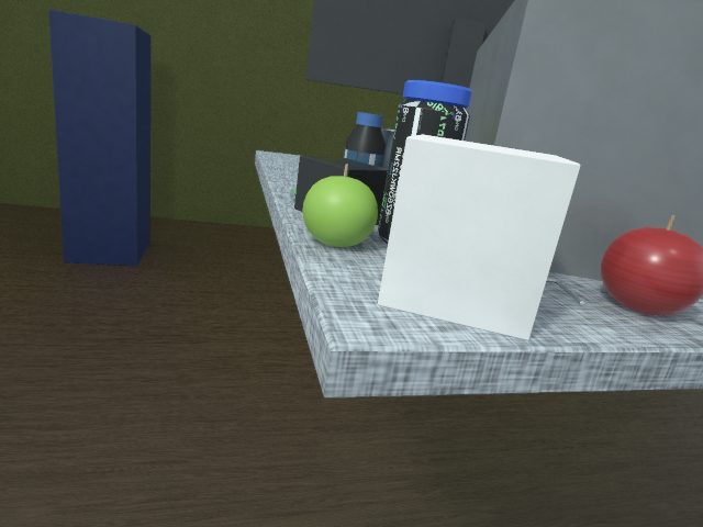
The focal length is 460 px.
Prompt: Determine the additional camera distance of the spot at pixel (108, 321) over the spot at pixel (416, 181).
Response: The spot at pixel (108, 321) is 1.79 metres farther back.

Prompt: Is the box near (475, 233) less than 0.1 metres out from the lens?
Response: No.

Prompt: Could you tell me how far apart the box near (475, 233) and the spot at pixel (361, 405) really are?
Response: I get 1.57 metres.

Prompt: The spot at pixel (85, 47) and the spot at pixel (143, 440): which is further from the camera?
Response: I'd go with the spot at pixel (85, 47).

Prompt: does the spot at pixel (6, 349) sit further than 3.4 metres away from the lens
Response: No.

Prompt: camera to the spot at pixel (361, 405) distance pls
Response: That's 1.72 metres.

